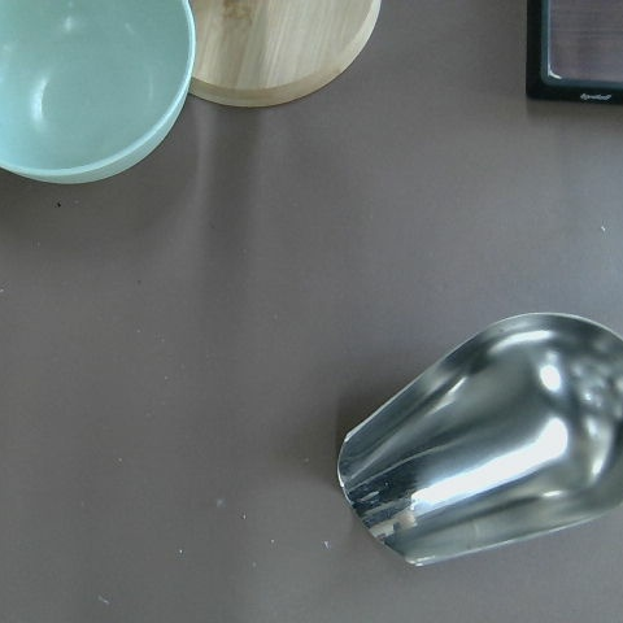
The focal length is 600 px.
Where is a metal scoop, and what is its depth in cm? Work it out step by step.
Pixel: (510, 441)
Edges: (467, 341), (525, 538)
Size in pixels = √((525 − 467)² + (538 − 341)²) = 205 px
Actual size ≈ 10.0 cm
Depth = focal length × actual size / size in pixels = 600 × 10.0 / 205 = 29.3 cm
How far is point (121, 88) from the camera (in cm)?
33.9
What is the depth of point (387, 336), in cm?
32.4
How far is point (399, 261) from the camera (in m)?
0.330
